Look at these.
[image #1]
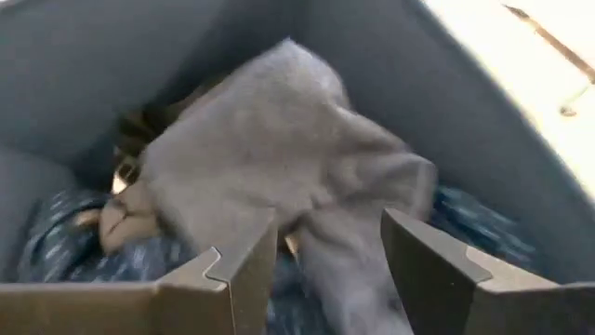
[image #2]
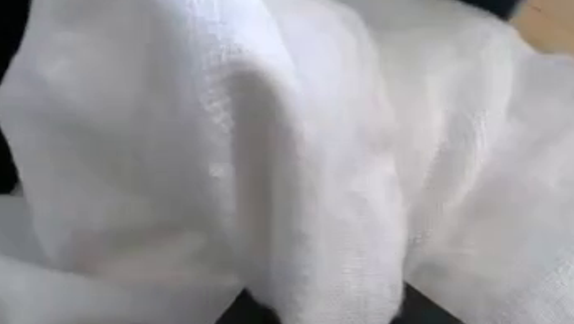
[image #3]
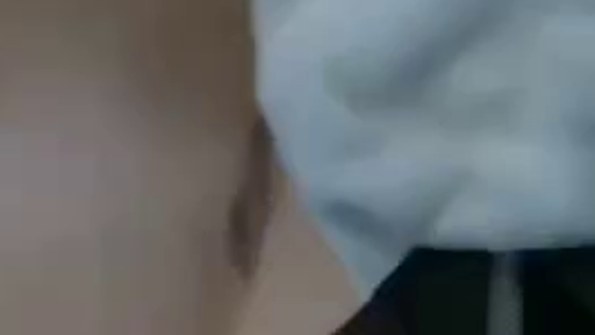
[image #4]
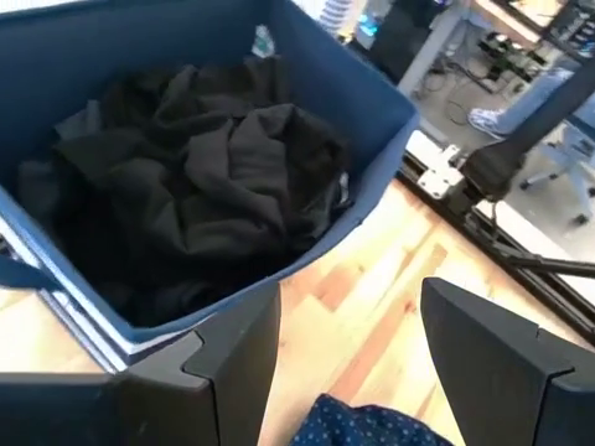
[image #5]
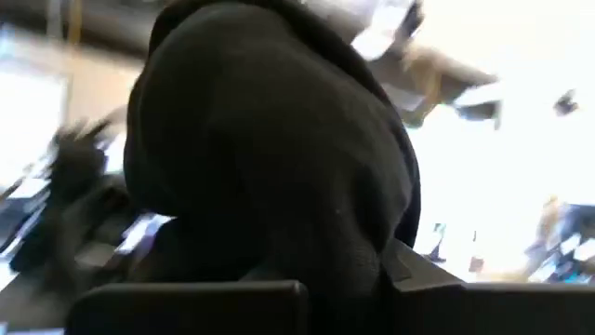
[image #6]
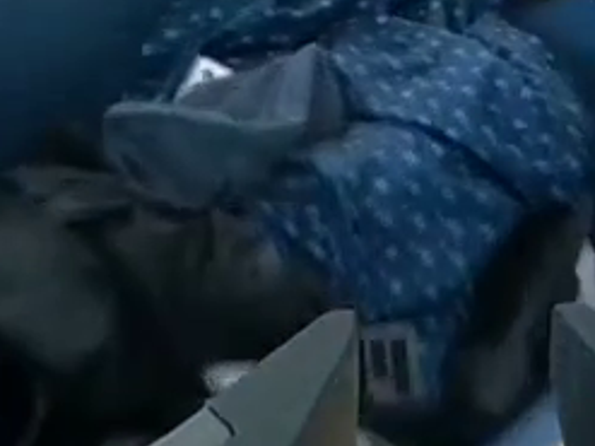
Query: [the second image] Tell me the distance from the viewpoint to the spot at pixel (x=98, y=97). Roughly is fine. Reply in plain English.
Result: 122 mm.
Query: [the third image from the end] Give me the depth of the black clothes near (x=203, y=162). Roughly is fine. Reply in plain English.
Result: Estimated at 363 mm.
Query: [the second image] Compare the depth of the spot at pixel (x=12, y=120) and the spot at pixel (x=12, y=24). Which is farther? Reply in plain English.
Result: My answer is the spot at pixel (x=12, y=24).
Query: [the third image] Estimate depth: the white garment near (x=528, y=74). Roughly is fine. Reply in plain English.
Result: 86 mm or so.
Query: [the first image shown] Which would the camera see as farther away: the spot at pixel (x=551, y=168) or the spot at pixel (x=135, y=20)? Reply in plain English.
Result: the spot at pixel (x=135, y=20)
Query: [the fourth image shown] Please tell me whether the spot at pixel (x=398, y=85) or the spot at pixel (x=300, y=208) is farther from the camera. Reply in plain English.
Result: The spot at pixel (x=398, y=85) sits farther back.
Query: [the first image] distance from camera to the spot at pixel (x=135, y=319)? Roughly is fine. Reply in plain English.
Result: That's 35 mm.
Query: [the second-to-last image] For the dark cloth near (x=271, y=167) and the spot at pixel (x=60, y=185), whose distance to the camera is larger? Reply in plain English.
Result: The spot at pixel (x=60, y=185) is the farther one.
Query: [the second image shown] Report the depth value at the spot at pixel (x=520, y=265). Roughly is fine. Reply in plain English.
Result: Approximately 137 mm.
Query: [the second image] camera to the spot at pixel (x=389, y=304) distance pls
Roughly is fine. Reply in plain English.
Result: Approximately 77 mm.
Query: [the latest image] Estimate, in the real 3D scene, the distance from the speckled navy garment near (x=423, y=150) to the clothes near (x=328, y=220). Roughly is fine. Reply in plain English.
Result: roughly 56 mm
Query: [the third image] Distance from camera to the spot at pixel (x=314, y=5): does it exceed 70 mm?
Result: Yes
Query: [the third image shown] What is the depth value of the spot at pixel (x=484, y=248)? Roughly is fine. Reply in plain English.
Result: I'd estimate 84 mm.
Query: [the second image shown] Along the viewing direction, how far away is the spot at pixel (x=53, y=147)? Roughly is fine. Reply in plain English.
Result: Looks like 127 mm.
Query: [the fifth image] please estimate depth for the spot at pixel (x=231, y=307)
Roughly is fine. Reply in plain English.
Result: 34 mm.
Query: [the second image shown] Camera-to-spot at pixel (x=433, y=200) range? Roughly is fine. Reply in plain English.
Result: Depth: 139 mm.
